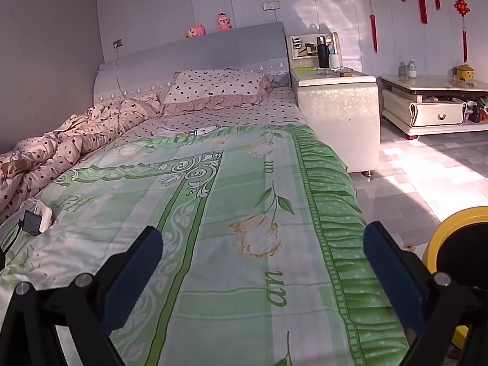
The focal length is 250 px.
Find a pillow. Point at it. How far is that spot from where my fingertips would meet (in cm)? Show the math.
Where the fingertips would meet: pixel (264, 226), depth ~ 12.9 cm
Pillow: pixel (224, 88), depth ~ 172.3 cm
Forward = object depth - fingertip depth = 172.3 - 12.9 = 159.4 cm
Right of the fingertips ~ -26.4 cm
Down from the fingertips ~ -52.7 cm
Straight-line distance = sqrt(forward**2 + right**2 + down**2) = sqrt(159.4**2 + (-26.4)**2 + (-52.7)**2) = 169.9 cm
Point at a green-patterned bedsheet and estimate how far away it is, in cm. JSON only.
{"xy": [263, 305], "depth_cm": 26.8}
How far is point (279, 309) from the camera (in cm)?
25.8
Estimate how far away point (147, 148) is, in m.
0.94
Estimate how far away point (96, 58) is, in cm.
223.5
